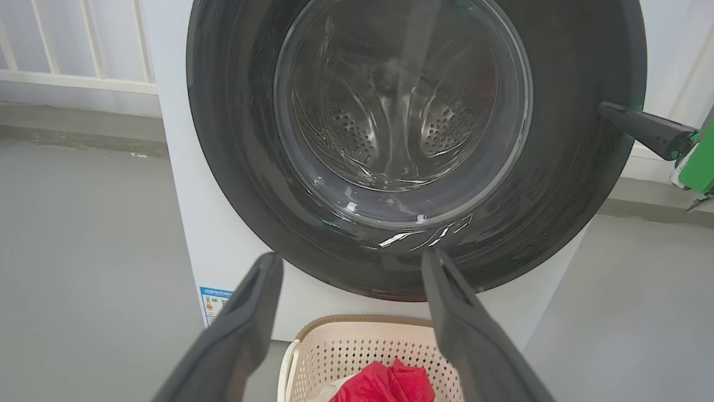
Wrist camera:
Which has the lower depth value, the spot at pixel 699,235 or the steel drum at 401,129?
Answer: the steel drum at 401,129
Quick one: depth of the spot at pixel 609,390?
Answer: The camera is 61.3 cm from the spot at pixel 609,390.
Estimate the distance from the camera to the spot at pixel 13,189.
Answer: I'd estimate 105.9 cm.
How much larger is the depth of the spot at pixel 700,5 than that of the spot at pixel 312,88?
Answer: Something like 59.3 cm.
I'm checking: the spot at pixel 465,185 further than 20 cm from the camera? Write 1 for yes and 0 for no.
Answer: 1
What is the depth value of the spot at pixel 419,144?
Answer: 47.8 cm or so.
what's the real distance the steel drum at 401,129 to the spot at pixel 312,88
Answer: Roughly 12.9 cm.
